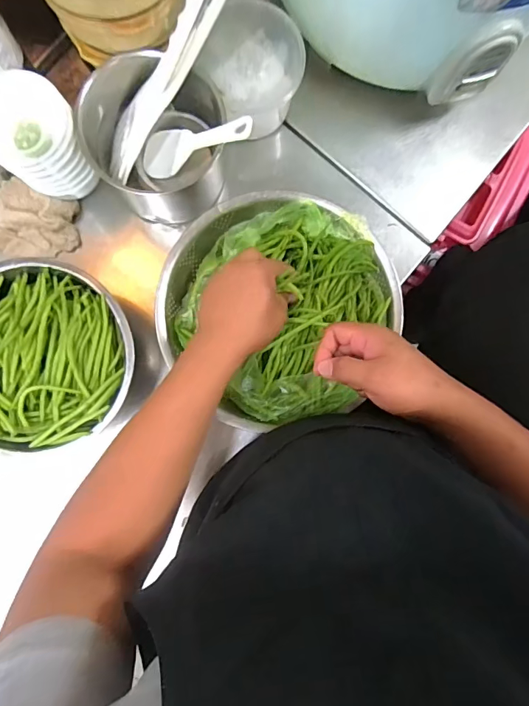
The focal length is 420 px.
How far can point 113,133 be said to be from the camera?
1.894ft

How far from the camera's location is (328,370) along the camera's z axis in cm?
42.6

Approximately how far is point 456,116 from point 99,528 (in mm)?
723

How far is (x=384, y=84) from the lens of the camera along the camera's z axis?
24.05 inches

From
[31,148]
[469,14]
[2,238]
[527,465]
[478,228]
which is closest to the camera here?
[527,465]

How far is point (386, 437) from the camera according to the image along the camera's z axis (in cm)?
35.3

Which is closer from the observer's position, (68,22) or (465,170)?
(68,22)

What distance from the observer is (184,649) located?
0.676ft

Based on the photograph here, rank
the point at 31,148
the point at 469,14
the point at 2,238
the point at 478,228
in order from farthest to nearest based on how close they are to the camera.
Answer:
the point at 478,228, the point at 2,238, the point at 31,148, the point at 469,14

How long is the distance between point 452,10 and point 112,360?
557 millimetres

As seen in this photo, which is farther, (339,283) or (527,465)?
(339,283)

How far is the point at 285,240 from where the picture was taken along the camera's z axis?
1.848 ft

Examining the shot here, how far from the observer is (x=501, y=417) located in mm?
378

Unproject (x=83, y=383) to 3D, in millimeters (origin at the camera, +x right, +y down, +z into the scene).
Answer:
(-218, 38, 515)

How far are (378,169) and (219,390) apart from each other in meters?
0.436

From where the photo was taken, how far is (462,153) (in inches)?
26.06

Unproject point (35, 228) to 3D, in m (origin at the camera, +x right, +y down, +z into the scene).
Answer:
(-0.318, -0.172, 0.606)

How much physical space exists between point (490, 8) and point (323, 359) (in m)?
0.427

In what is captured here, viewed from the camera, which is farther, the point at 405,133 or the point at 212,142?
the point at 405,133

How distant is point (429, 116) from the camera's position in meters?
0.645

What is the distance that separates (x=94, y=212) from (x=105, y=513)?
480 mm

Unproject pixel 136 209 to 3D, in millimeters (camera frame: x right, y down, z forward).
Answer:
(-187, -209, 635)

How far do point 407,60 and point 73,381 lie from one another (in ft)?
1.925
